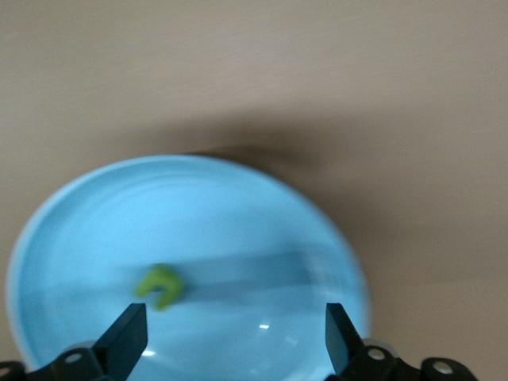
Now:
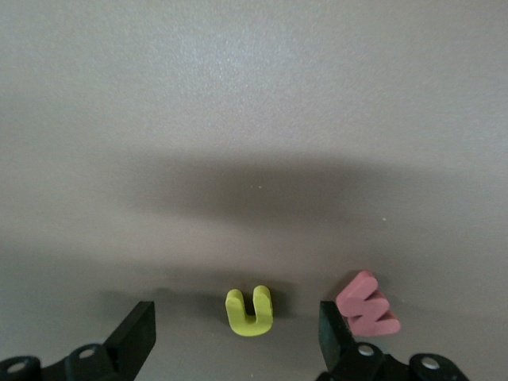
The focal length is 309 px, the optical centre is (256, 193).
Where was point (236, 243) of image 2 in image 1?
out of view
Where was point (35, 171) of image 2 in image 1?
out of view
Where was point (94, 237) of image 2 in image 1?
out of view
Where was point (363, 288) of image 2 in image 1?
out of view
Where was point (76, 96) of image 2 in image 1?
out of view
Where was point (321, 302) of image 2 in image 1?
on the gripper
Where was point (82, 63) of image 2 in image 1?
out of view
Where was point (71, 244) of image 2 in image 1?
out of view
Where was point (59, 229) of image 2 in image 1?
out of view
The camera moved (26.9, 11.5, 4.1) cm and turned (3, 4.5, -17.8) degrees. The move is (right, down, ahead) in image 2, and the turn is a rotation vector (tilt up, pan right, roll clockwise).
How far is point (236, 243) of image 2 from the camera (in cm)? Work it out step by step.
Match in image 1: out of view, so can't triangulate
Estimated depth ≈ 15.8 cm
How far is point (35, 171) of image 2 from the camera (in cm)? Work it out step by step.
Match in image 1: out of view, so can't triangulate
Estimated depth ≈ 15.1 cm
